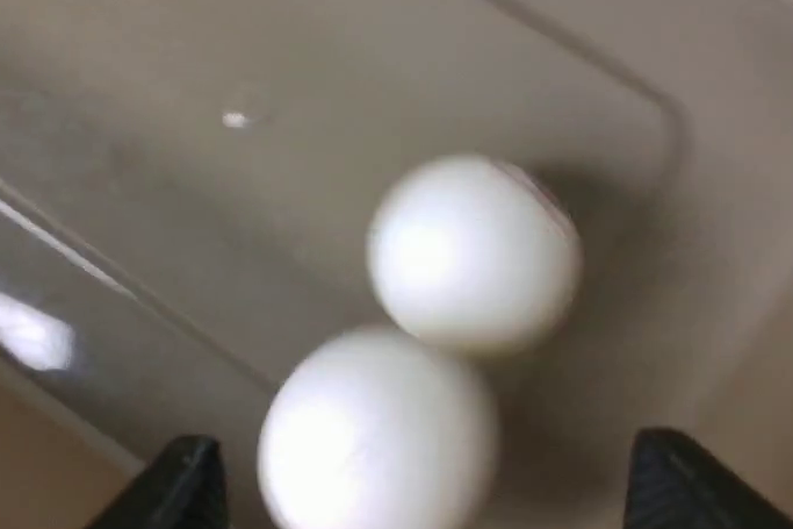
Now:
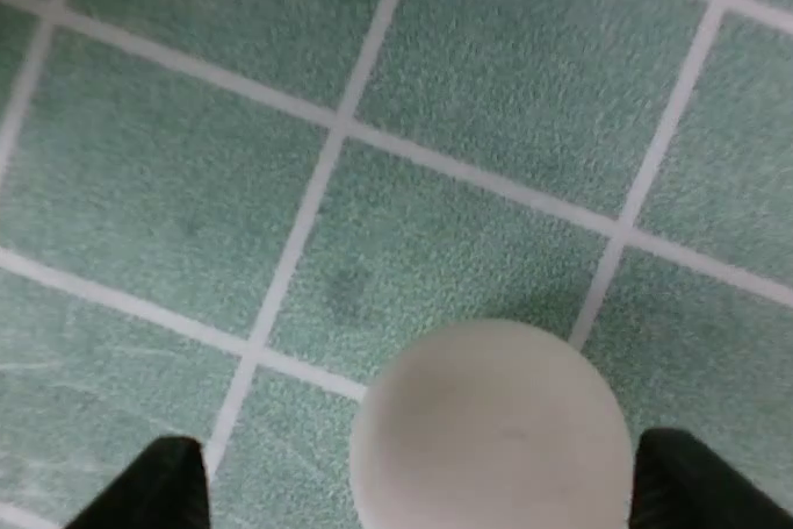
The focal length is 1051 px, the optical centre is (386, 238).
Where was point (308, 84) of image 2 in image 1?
out of view
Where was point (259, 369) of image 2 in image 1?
out of view
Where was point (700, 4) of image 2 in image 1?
out of view
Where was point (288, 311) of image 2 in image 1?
out of view
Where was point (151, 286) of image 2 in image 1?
out of view
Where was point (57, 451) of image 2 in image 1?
out of view
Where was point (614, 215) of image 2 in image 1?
out of view
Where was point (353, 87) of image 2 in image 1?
out of view
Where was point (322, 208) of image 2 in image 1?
out of view
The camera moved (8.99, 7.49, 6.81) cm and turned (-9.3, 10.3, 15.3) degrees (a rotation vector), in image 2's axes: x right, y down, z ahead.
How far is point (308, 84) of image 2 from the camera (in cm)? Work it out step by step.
Match in image 1: out of view, so can't triangulate
Depth by eye ≈ 16.2 cm
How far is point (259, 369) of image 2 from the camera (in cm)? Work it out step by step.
Match in image 1: out of view, so can't triangulate
Depth by eye ≈ 16.7 cm
